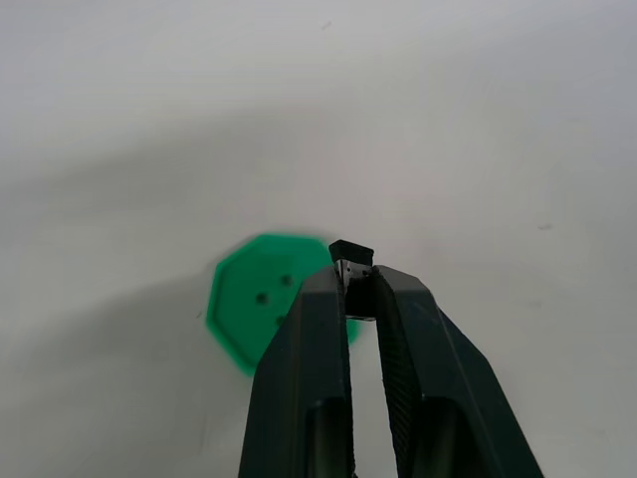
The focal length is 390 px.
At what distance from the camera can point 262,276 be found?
12.8 cm

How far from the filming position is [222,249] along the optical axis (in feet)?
0.446

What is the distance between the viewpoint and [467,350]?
0.068 metres

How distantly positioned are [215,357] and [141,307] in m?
0.030

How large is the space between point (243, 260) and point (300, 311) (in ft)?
0.199

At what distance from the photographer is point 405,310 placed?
0.242 feet

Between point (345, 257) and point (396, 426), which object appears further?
point (345, 257)

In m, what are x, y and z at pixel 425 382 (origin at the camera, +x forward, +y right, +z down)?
(0.060, 0.017, 0.022)

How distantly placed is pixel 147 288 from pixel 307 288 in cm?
6.9

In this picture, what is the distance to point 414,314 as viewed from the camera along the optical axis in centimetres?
7.3

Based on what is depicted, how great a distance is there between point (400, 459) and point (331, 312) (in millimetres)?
29

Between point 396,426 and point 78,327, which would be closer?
point 396,426

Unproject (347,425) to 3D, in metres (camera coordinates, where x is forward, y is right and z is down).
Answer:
(0.060, 0.005, 0.029)

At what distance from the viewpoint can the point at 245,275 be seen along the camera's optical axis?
0.129 meters

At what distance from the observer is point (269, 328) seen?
12.0 centimetres

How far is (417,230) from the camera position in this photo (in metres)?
0.147

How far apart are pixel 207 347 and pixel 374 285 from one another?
56mm

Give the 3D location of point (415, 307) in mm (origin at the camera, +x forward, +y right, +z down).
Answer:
(75, 19, 13)

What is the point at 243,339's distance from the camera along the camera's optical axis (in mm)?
118
